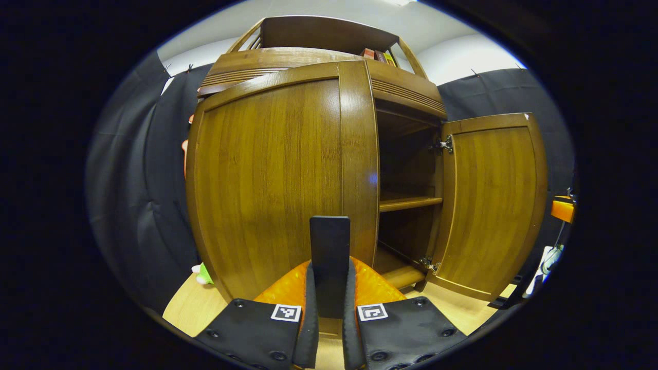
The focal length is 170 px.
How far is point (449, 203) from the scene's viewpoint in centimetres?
33.0

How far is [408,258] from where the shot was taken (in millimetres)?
464

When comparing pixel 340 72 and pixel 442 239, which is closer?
pixel 340 72

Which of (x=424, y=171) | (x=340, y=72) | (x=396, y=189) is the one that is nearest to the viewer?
(x=340, y=72)

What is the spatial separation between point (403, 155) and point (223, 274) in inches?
23.84

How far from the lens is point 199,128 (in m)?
0.19

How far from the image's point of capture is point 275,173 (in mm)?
185

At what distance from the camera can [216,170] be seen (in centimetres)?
19.6

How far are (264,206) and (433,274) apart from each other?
19.59 inches

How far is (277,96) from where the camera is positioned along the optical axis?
0.571 feet

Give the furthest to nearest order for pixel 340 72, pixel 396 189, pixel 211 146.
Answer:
1. pixel 396 189
2. pixel 211 146
3. pixel 340 72

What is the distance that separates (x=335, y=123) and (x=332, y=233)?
130mm

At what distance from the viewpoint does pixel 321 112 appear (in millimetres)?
170

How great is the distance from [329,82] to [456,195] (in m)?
0.38

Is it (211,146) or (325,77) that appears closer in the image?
(325,77)

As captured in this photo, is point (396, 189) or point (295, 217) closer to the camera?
point (295, 217)

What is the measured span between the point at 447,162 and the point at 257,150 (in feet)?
1.35

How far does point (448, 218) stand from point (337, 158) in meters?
0.36

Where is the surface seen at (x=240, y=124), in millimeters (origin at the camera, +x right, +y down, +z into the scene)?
(-119, -98, 186)

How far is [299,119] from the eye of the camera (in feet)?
0.58

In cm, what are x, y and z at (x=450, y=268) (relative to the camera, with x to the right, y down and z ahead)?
(33.1, 24.7, 29.8)

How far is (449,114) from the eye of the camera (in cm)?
32.3

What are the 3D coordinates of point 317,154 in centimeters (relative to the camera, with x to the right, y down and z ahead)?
(-1.1, -4.1, 17.6)
